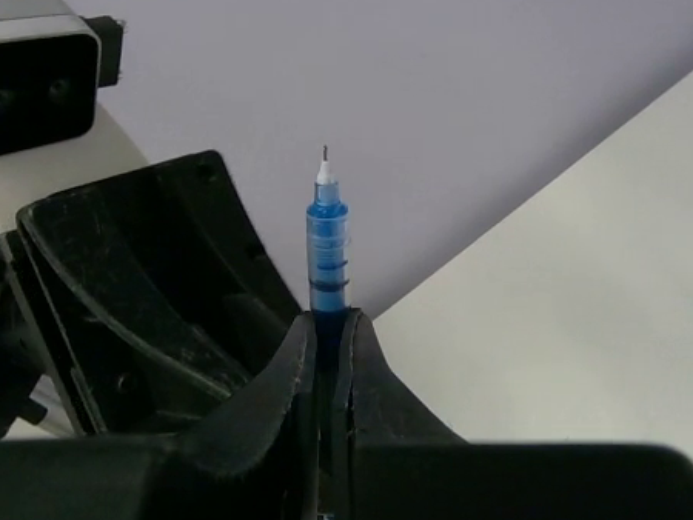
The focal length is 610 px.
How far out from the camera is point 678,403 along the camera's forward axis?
1.263 feet

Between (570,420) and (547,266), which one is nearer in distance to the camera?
(570,420)

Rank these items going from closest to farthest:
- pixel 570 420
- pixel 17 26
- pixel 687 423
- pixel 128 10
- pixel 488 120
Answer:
pixel 17 26 → pixel 687 423 → pixel 570 420 → pixel 128 10 → pixel 488 120

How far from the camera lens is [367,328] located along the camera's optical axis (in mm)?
134

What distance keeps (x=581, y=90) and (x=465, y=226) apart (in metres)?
0.180

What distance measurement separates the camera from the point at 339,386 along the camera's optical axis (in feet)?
0.323

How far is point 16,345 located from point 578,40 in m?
0.530

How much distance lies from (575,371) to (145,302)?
36.9 cm

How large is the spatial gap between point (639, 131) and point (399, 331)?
302mm

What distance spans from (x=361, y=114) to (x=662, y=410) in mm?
358

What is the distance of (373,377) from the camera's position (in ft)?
0.332

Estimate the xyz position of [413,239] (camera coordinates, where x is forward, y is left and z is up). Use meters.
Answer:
(0.660, -0.073, 0.023)

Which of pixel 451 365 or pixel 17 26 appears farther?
pixel 451 365

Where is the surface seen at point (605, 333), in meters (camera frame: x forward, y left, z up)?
(0.454, -0.195, -0.055)

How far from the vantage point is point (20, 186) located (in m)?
0.186

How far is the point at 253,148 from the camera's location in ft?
1.910

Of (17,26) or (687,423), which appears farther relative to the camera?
(687,423)

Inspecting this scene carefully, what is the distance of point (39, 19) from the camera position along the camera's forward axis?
0.181 m

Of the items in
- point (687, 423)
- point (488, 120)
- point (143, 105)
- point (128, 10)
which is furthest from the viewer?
point (488, 120)

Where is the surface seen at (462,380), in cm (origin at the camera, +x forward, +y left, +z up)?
(52.3, -10.0, -10.4)

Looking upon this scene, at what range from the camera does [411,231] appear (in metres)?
0.655

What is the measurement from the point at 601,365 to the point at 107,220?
37.6cm

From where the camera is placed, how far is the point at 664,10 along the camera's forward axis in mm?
560
